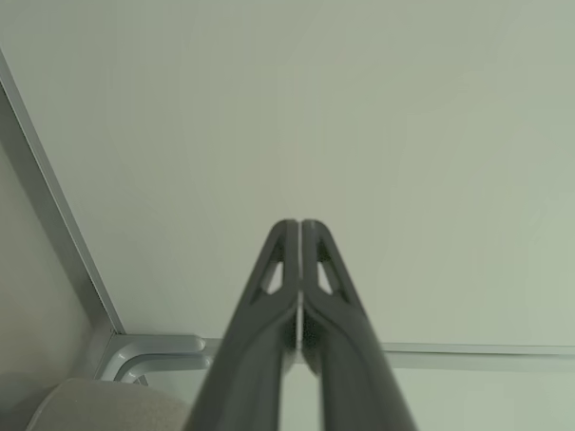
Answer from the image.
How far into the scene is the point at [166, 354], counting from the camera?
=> 36.6 in
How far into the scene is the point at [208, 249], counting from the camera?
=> 30.2 in
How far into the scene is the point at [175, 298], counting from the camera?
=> 33.4 in
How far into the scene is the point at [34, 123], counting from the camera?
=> 25.5 in
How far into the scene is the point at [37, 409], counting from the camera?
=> 24.2 in
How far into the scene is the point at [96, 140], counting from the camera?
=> 25.8 in
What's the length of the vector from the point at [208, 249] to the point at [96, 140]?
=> 9.6 in
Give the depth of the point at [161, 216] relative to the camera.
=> 28.8 in
